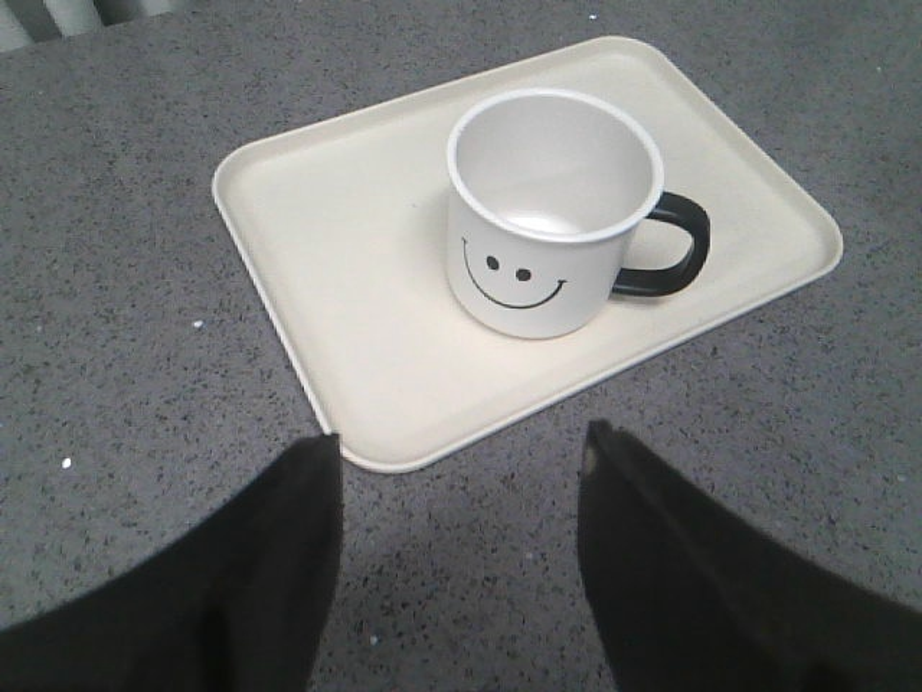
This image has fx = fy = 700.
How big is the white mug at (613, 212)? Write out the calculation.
Actual size ≈ 11.3 cm
Edge pixels: (448, 212), (705, 212)
Size in pixels = 705 - 448 = 257 px
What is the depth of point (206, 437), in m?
0.320
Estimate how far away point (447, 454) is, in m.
0.313
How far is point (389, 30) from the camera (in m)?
0.494
